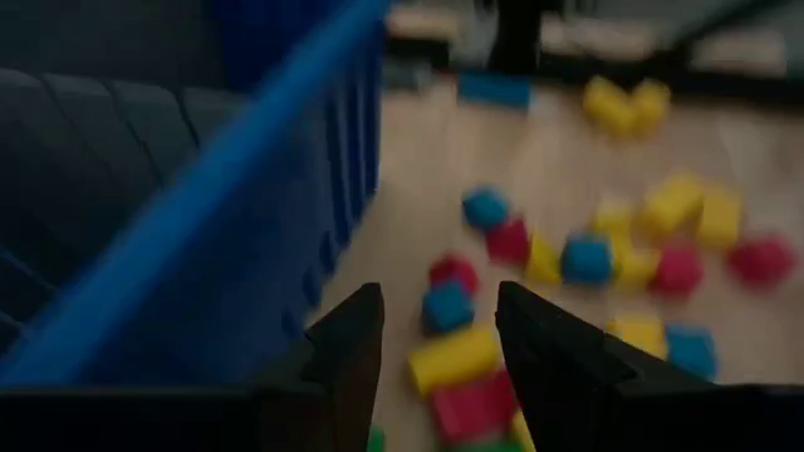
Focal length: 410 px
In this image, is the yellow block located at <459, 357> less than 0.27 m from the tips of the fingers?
Yes
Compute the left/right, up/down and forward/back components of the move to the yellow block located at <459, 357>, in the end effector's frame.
Right 0.026 m, down 0.117 m, forward 0.130 m
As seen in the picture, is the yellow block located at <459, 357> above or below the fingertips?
Below
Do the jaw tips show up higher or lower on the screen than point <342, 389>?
Higher
